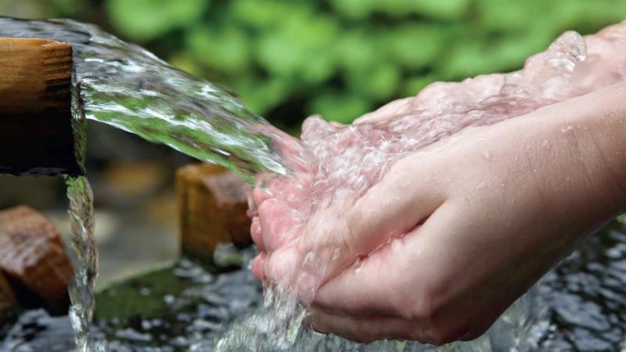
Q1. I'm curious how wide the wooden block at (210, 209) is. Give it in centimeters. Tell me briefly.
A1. About 8.0 cm.

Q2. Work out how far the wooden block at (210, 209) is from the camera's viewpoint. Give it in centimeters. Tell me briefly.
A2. That's 109.2 cm.

